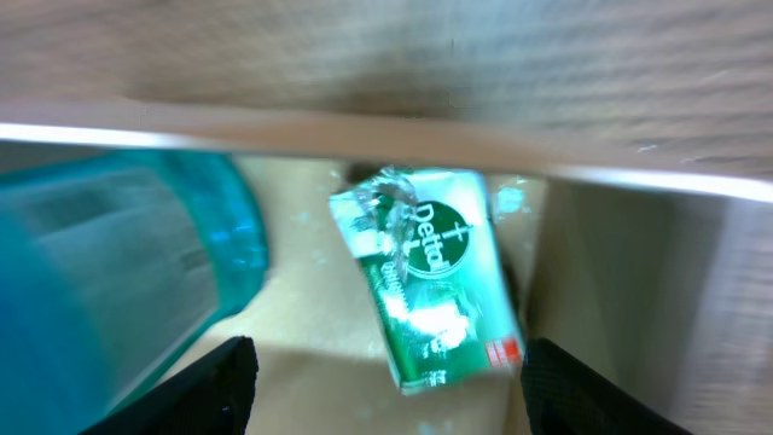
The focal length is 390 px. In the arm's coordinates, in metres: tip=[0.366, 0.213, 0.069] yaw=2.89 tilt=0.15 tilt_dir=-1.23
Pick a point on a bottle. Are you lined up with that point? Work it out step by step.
Bottle: at (135, 254)
Where the gripper would land: (393, 275)
Offset right in the picture ≈ -0.073 m
Offset up in the picture ≈ 0.017 m
Picture right, in the arm's axes = (cos(yaw), sin(yaw)) = (cos(2.89), sin(2.89)) = (-0.969, 0.249)
Picture up, in the arm's axes = (-sin(yaw), cos(yaw)) = (-0.249, -0.969)
Move = offset right × picture right + offset up × picture up = -0.073 × (-0.969, 0.249) + 0.017 × (-0.249, -0.969) = (0.067, -0.035) m
Goal = tip + move = (0.366, 0.213) + (0.067, -0.035) = (0.433, 0.178) m
Distance to move = √(0.067² + (-0.035)²) = 0.076 m
Lined up (within 0.02 m)? 0.076 ≥ 0.02, so no
